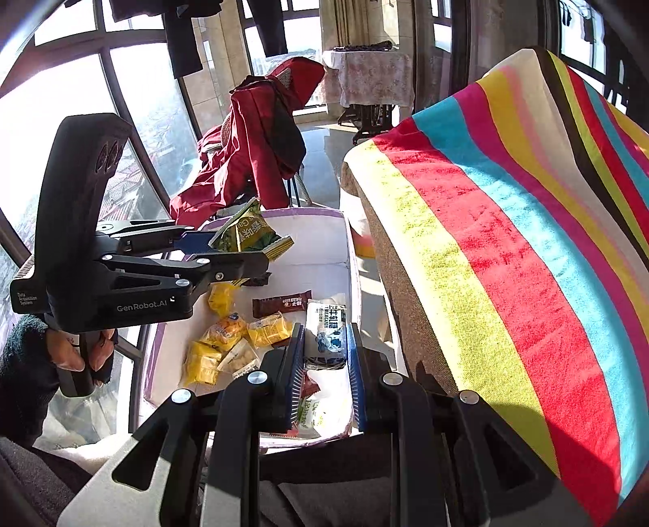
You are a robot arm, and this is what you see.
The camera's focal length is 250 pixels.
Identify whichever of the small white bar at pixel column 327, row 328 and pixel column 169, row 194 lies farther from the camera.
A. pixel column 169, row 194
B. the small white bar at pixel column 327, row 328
A.
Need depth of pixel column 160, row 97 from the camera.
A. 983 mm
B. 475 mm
A.
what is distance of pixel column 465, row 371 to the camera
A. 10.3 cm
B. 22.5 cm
A.
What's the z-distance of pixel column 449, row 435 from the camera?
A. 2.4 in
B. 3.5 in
A.
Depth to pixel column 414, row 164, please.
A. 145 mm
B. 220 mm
B.
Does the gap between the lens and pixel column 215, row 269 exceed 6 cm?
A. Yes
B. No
A.
